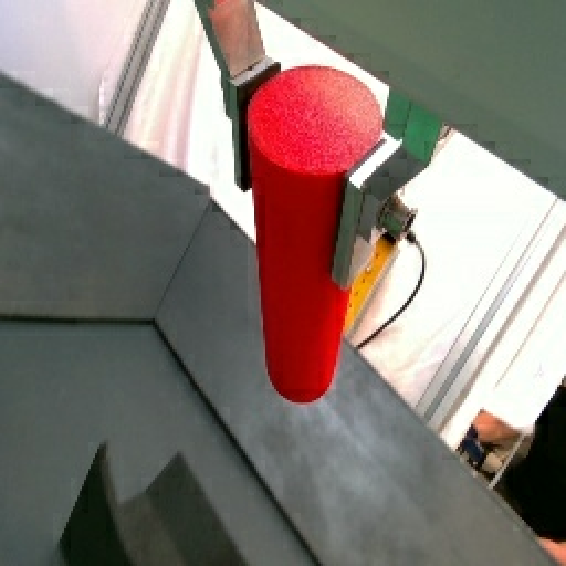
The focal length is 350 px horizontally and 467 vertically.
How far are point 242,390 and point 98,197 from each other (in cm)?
28.1

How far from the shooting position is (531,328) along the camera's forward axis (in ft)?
1.601

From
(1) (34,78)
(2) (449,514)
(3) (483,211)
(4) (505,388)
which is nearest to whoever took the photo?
(2) (449,514)

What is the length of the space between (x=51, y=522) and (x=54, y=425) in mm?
78

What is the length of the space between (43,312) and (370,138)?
1.373 ft

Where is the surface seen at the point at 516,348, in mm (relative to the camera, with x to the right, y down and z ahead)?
(342, 67, 489)

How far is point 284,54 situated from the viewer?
761 mm

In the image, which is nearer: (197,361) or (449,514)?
(449,514)

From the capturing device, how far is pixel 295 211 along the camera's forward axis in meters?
0.126

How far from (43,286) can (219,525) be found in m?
0.291

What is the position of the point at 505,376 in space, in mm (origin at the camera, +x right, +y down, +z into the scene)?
(326, 98, 488)

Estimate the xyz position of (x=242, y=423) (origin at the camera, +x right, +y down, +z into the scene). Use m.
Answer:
(-0.046, 0.139, 0.464)

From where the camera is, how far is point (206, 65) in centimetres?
84.4

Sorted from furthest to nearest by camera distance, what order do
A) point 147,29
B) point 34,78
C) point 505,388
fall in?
1. point 147,29
2. point 34,78
3. point 505,388

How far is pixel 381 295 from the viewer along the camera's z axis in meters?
0.613

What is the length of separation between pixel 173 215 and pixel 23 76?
57.0 cm

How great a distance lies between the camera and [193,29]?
2.859 feet

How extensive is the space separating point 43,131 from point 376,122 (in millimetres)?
444

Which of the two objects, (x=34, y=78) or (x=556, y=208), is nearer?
(x=556, y=208)

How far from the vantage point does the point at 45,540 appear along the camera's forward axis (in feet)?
0.836

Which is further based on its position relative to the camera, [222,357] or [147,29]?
[147,29]

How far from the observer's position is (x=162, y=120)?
0.900 m

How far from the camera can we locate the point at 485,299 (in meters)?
0.524
